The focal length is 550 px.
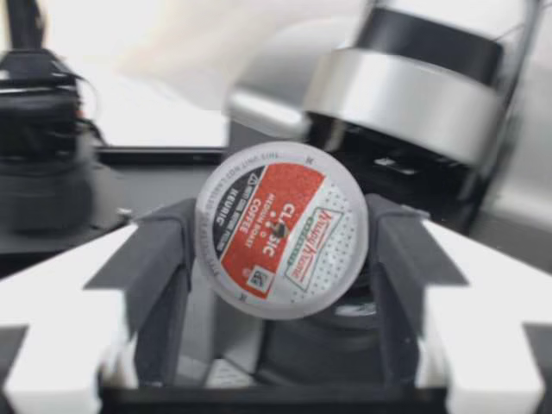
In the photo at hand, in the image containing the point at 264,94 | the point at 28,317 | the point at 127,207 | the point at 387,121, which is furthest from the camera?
the point at 127,207

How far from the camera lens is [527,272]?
2.96 inches

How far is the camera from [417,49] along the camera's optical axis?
0.841ft

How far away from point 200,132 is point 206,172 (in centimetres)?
12.0

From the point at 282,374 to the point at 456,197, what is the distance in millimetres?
203

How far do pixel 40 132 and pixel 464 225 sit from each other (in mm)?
411

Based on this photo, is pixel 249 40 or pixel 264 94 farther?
pixel 249 40

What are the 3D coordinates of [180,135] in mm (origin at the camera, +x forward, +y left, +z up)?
(835, 141, 120)

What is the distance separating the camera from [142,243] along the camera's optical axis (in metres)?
0.09

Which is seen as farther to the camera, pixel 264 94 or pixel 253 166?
pixel 264 94

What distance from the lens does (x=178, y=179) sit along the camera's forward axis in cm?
73.4

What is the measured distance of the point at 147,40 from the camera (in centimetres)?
85.4

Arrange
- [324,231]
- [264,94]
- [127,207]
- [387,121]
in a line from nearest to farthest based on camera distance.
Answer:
[324,231], [387,121], [264,94], [127,207]

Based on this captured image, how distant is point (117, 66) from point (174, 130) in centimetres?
15.4

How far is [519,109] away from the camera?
35.2cm

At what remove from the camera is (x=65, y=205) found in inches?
23.06

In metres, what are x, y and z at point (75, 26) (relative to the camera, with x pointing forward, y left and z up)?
(0.852, 0.307, 0.294)

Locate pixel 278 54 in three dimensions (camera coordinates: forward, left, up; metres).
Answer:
(0.371, -0.003, 0.109)

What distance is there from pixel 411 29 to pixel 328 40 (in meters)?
0.15

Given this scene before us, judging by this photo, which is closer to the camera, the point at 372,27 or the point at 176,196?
the point at 372,27

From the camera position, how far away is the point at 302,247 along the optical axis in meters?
0.12

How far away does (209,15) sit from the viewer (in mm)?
821

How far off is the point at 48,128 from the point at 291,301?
0.49 m
